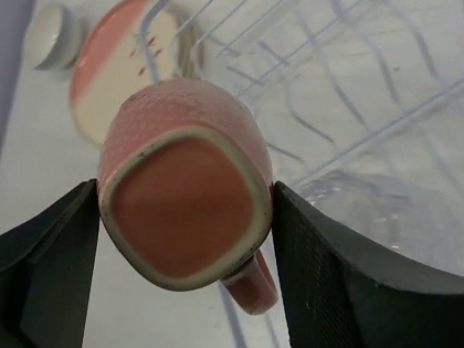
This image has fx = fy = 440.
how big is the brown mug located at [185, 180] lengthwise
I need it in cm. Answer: 6.8 centimetres.
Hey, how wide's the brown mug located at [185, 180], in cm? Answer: 4.6 centimetres.
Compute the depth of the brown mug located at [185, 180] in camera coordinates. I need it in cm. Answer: 11.5 centimetres.
